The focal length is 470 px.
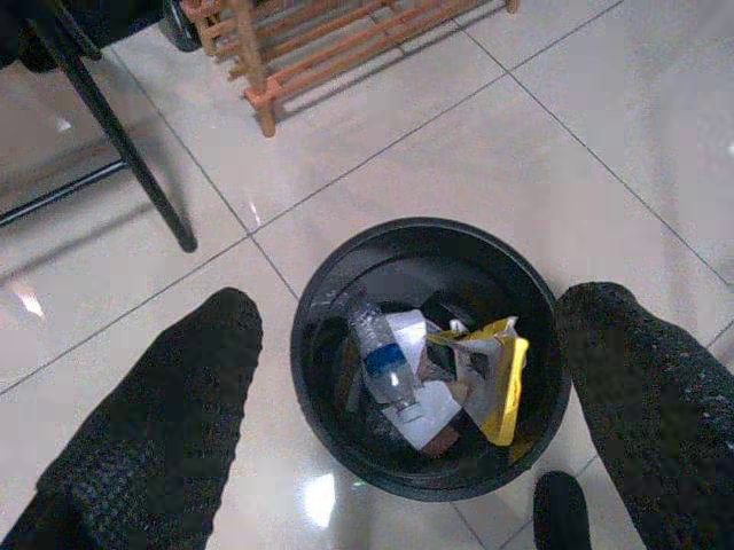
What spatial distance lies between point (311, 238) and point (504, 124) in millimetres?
388

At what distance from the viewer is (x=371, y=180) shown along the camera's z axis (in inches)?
29.19

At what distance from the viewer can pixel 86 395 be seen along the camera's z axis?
61.9 centimetres

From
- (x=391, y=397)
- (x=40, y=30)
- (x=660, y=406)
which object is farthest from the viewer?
(x=391, y=397)

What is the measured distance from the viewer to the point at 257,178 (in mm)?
726

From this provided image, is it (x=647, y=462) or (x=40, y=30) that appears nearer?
(x=647, y=462)

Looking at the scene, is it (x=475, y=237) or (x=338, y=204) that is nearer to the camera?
(x=475, y=237)

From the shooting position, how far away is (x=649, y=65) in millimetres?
848

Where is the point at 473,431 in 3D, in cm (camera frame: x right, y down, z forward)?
(11.5, 17.7, 52.3)

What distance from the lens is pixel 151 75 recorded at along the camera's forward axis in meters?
0.770

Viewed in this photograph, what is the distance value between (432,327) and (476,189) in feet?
0.844

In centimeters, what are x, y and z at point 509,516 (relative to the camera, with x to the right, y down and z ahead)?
(18.1, 31.5, 60.2)

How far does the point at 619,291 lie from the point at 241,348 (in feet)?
0.251

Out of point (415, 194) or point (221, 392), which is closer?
point (221, 392)

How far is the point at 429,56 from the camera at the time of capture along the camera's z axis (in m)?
0.823

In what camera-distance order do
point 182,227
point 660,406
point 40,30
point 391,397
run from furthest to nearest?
point 182,227 → point 391,397 → point 40,30 → point 660,406

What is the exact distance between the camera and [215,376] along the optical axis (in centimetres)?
7.8

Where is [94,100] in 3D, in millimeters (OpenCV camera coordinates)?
(-283, -179, 470)

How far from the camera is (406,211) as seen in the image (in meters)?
0.731

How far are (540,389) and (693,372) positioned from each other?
1.337 ft

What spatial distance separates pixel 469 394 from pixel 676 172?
0.566 meters

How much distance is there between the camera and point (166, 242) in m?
0.686

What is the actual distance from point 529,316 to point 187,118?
2.015 ft
